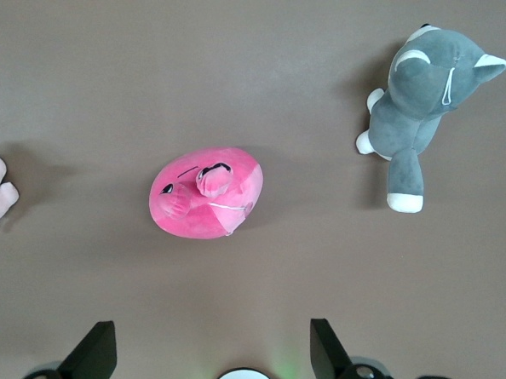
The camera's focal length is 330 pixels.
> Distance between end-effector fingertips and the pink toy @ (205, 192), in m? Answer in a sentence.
The pink toy @ (205, 192) sits 0.273m from the gripper's fingertips.
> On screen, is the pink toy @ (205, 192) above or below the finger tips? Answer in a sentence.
The pink toy @ (205, 192) appears above the finger tips in the photo.
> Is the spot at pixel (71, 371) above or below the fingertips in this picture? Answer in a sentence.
The spot at pixel (71, 371) appears below the fingertips in the picture.
